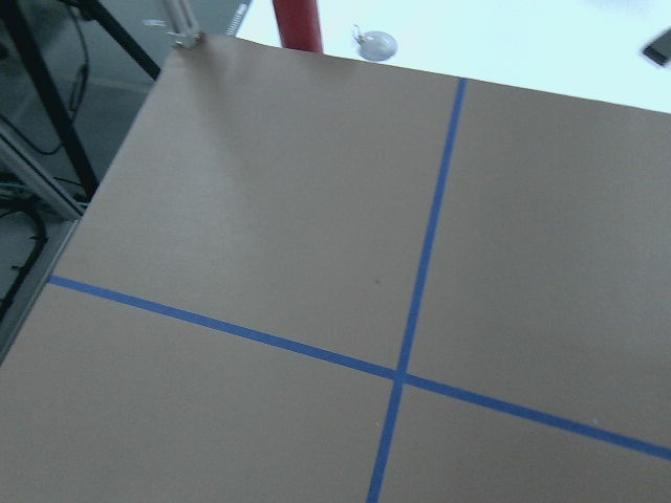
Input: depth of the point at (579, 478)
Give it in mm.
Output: 423 mm from the camera.
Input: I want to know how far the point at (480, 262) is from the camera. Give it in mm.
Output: The camera is 512 mm from the point at (480, 262).
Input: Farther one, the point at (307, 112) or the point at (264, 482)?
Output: I'd go with the point at (307, 112).
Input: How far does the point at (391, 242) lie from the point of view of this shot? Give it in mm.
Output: Maybe 526 mm.
